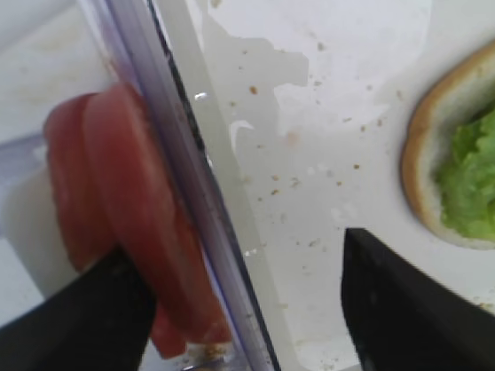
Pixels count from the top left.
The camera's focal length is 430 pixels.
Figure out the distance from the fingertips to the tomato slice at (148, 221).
32 millimeters from the fingertips.
